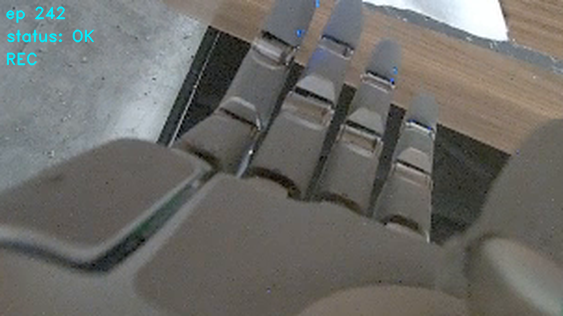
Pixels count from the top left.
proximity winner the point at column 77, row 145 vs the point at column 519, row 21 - The point at column 519, row 21.
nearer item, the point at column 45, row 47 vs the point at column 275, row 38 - The point at column 275, row 38.
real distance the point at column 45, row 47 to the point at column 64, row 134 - 12 centimetres.
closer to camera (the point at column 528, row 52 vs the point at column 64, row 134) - The point at column 528, row 52.
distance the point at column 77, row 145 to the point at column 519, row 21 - 61 centimetres.
